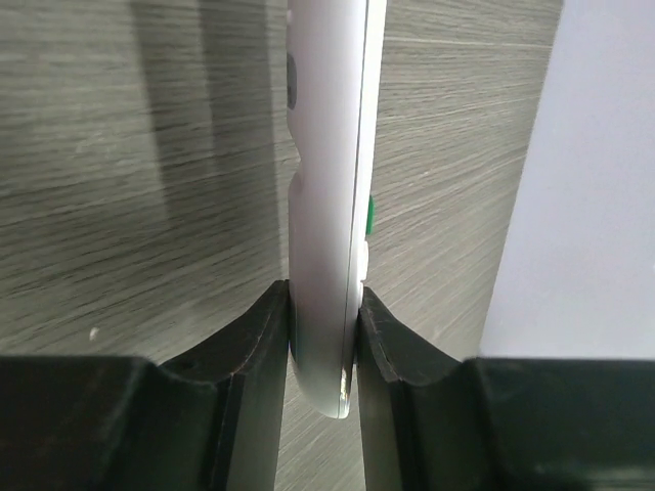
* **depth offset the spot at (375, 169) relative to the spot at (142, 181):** 8.5 centimeters
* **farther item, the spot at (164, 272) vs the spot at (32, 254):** the spot at (164, 272)
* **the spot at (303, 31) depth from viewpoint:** 8.4 centimeters
